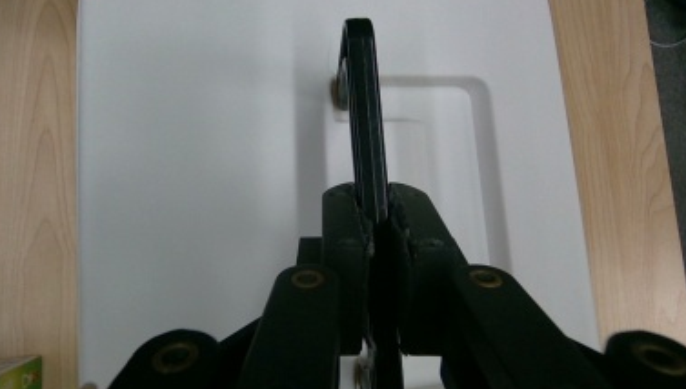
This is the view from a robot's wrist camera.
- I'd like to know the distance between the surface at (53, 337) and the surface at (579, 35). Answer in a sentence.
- That's roughly 44.8 cm.
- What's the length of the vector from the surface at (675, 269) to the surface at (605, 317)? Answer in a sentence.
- My estimate is 7.7 cm.
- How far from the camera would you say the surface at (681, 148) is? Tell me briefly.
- Close to 112.3 cm.
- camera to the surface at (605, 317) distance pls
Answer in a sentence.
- I'd say 30.4 cm.
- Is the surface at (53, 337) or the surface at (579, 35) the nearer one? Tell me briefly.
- The surface at (53, 337), by the look of it.
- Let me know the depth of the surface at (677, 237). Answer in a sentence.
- Its depth is about 32.4 cm.
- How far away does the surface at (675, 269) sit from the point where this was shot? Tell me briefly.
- Around 32.0 cm.
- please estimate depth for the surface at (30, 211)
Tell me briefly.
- Approximately 24.7 cm.
